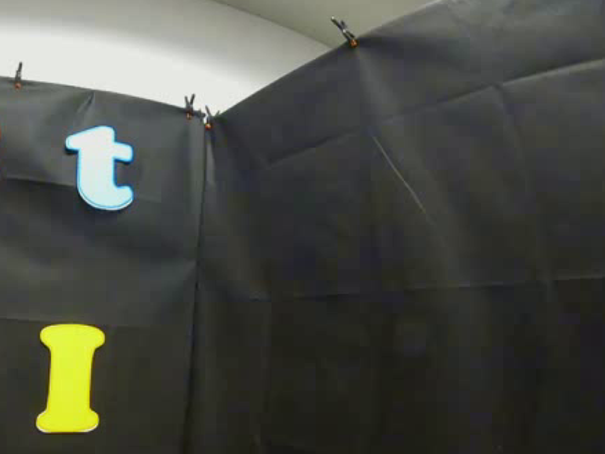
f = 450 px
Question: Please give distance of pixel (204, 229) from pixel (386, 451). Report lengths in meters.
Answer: Pixel (204, 229) and pixel (386, 451) sit about 0.849 meters from each other.

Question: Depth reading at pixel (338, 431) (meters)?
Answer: The estimated depth of pixel (338, 431) from the camera is 0.775 meters.

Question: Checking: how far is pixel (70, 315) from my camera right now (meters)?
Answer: Pixel (70, 315) lies at roughly 0.940 meters from the camera.

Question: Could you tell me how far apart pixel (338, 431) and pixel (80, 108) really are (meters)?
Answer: Pixel (338, 431) and pixel (80, 108) are 1.120 meters apart.

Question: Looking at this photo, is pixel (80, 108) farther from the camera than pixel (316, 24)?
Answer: Nope.

